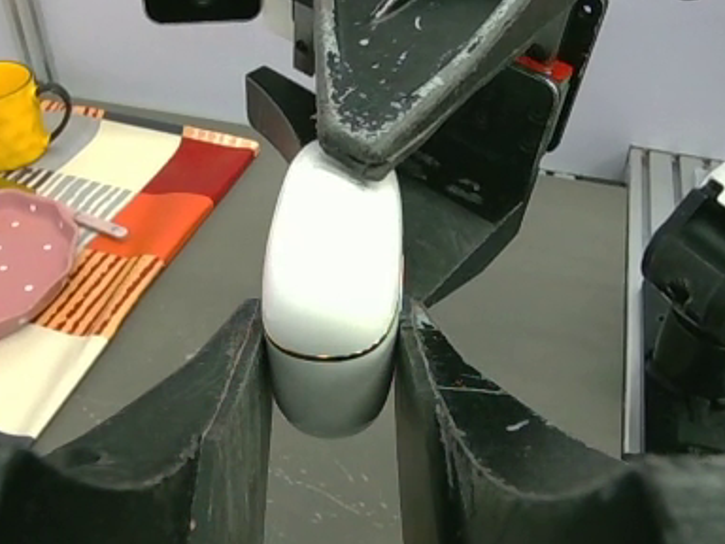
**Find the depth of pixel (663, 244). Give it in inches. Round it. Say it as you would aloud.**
nineteen inches

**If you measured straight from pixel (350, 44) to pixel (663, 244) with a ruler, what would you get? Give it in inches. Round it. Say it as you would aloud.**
fifteen inches

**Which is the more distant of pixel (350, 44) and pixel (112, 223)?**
pixel (112, 223)

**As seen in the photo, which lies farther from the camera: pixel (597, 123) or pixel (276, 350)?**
pixel (597, 123)

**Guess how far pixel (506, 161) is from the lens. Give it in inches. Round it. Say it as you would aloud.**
eight inches

